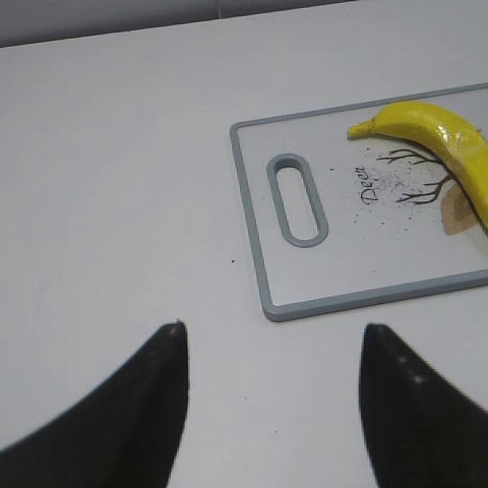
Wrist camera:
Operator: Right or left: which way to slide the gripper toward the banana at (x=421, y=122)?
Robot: Should be right.
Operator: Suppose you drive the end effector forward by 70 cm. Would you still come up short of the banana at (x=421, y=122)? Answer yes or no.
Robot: no
